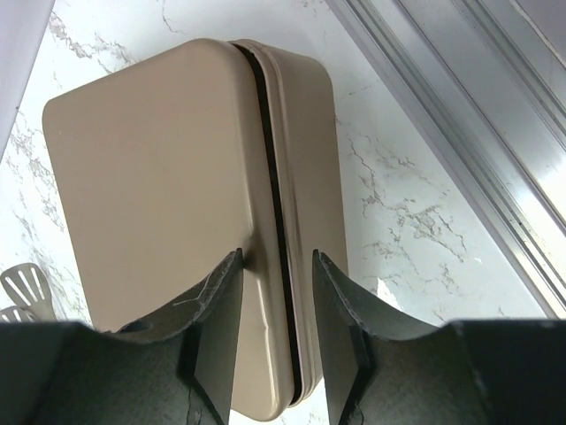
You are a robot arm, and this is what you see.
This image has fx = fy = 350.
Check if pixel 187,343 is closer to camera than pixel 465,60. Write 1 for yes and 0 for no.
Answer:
1
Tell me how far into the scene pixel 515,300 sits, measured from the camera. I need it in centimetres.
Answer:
16.5
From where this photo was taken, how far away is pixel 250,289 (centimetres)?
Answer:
15.5
